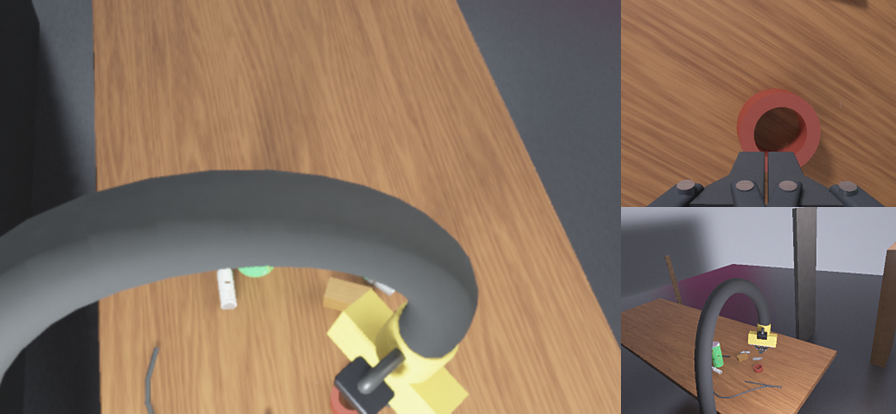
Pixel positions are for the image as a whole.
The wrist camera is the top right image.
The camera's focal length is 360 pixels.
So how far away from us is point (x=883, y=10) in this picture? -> 22.9 cm
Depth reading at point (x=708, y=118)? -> 22.5 cm
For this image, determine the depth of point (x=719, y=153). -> 22.9 cm
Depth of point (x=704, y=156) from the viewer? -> 22.8 cm
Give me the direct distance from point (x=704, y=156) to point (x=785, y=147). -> 5.2 cm
